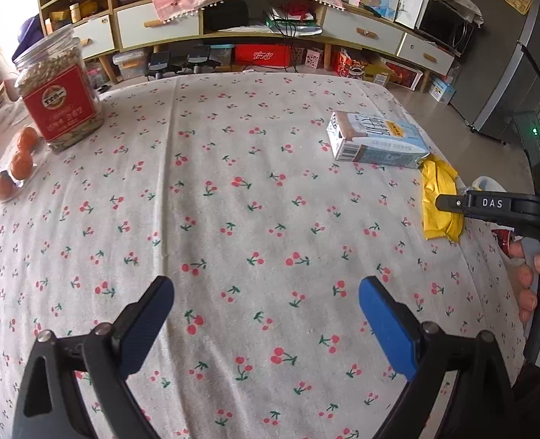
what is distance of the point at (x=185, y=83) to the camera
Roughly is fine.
0.29 metres.
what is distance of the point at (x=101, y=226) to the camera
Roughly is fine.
0.17 metres.
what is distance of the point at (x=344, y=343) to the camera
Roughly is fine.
0.15 metres.
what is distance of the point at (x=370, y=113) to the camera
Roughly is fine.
0.30 metres.
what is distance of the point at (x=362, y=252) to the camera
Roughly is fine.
0.19 metres.
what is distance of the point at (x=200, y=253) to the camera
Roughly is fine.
0.17 metres.
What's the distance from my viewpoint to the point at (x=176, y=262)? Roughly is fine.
0.16 metres.
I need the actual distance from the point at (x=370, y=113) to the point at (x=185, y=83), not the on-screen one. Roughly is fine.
0.28 metres.
